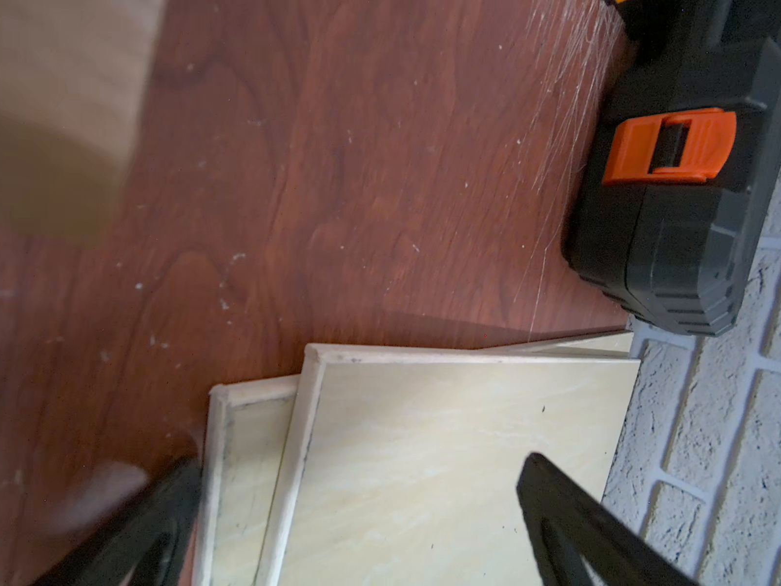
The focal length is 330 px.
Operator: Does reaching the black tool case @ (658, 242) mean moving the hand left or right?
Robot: right
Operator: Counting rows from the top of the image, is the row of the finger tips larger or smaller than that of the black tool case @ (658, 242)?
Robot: larger
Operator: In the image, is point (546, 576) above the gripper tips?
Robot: no
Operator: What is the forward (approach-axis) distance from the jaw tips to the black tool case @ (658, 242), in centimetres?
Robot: 12.7 centimetres
